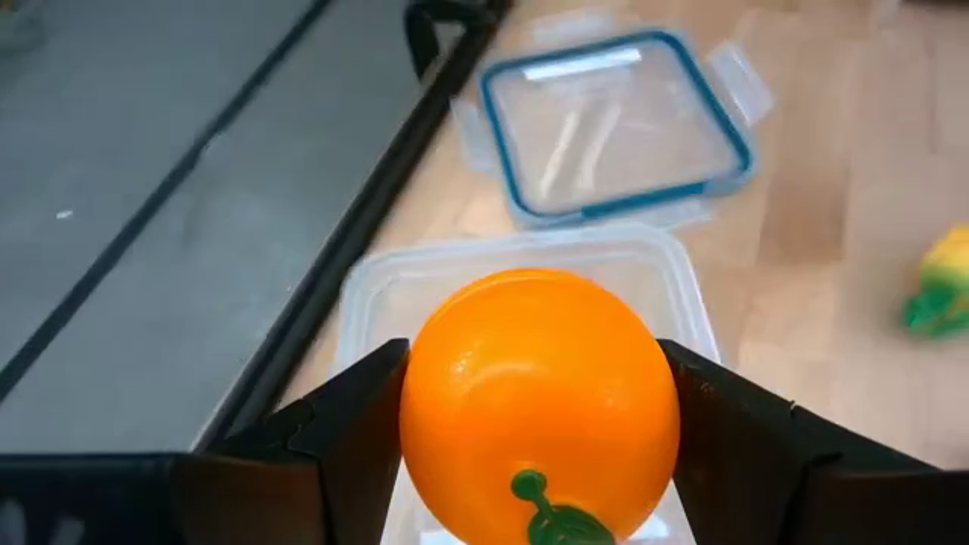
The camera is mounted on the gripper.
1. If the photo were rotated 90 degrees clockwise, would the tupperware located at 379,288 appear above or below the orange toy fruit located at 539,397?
above
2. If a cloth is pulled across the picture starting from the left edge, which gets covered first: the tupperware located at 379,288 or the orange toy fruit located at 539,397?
the tupperware
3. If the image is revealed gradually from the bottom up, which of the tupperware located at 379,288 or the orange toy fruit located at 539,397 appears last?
the tupperware
